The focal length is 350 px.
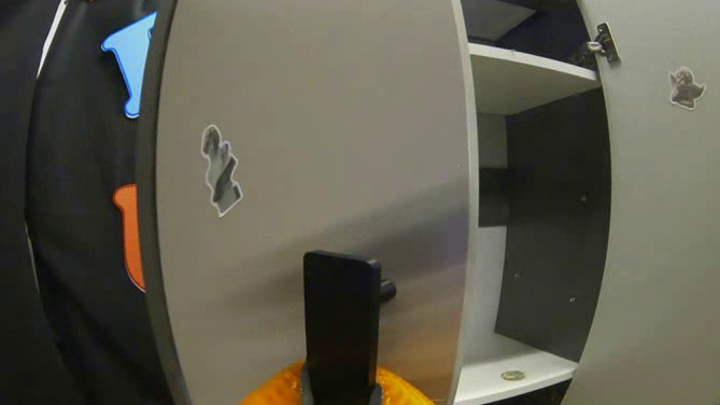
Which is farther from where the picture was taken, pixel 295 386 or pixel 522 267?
pixel 522 267

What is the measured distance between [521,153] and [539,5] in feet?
0.902

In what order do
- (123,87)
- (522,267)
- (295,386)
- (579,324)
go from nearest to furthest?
(295,386) < (579,324) < (522,267) < (123,87)

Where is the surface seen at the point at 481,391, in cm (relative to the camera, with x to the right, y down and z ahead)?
(15.3, 25.9, 34.4)

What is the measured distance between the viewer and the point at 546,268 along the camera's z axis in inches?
17.87

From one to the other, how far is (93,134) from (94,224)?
0.796 ft

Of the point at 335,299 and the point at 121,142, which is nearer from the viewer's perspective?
the point at 335,299

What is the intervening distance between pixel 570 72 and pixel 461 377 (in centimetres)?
45.9

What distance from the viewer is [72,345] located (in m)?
0.579

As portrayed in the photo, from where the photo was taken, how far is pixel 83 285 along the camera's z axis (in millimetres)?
601

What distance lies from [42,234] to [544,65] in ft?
3.381

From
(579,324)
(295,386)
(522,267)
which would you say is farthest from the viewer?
(522,267)

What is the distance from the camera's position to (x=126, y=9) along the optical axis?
0.620 metres

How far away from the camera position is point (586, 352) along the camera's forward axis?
12.69 inches

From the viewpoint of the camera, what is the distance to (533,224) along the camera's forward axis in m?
0.494

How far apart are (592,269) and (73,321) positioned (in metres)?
1.053

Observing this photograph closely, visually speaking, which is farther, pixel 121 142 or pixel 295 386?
pixel 121 142

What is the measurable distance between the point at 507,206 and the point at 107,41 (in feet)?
3.351

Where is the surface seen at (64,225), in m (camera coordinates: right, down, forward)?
(-0.693, 0.056, 0.587)

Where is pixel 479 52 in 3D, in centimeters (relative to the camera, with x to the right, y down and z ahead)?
(12.1, -17.0, 30.0)

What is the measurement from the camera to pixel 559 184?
0.427 meters

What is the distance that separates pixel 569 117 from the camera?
0.392 meters

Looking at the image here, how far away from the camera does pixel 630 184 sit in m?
0.285
